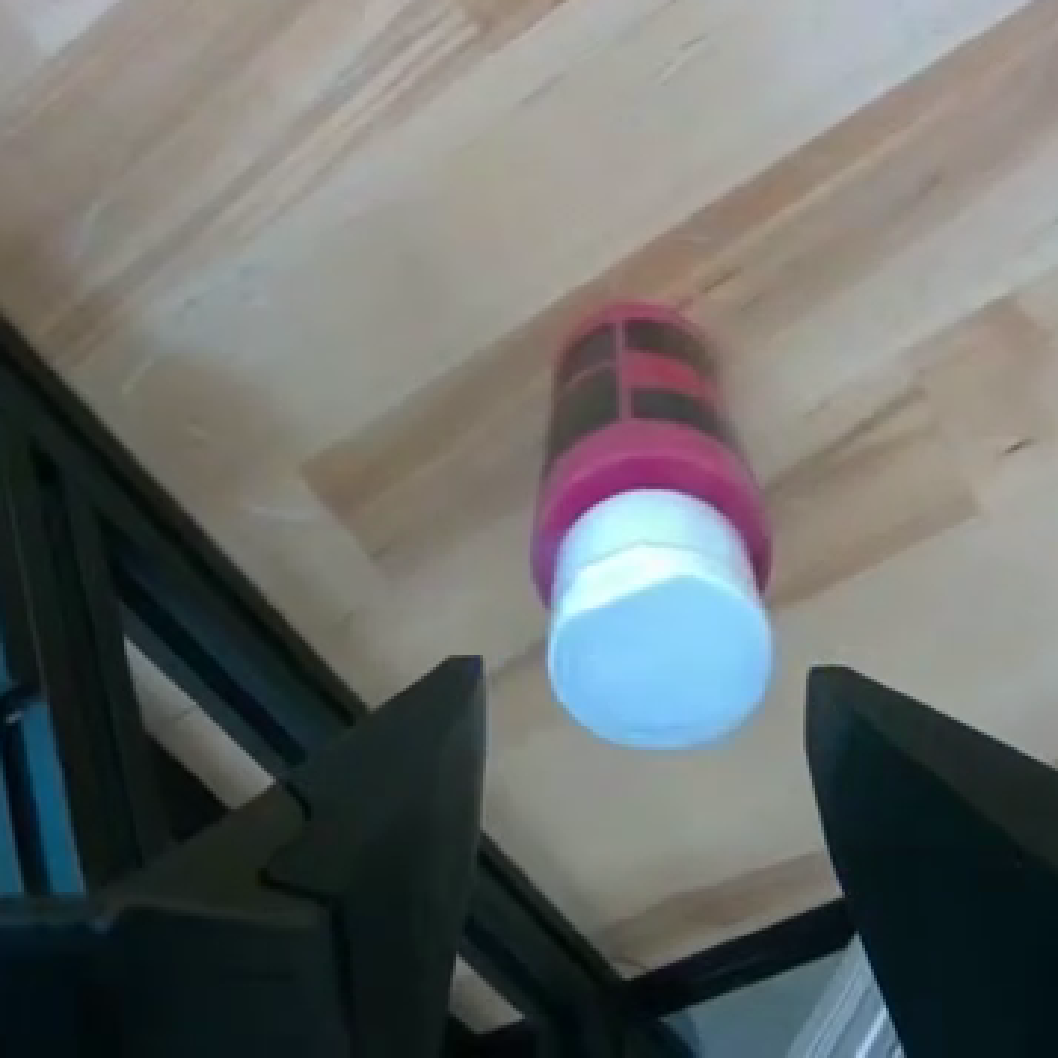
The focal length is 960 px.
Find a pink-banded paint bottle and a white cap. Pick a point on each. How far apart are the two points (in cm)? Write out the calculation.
Pink-banded paint bottle: at (653, 523), depth ≈ 11.8 cm
White cap: at (659, 647), depth ≈ 11.3 cm
Gap in the image plane ≈ 1.5 cm
Depth gap = 11.8 − 11.3 = 0.5 cm
Total distance = √(gap in the image plane² + depth gap²) = √(1.5² + 0.5²) = 1.6 cm
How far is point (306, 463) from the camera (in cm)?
21.0
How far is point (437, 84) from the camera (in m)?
0.172
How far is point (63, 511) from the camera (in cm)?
18.6
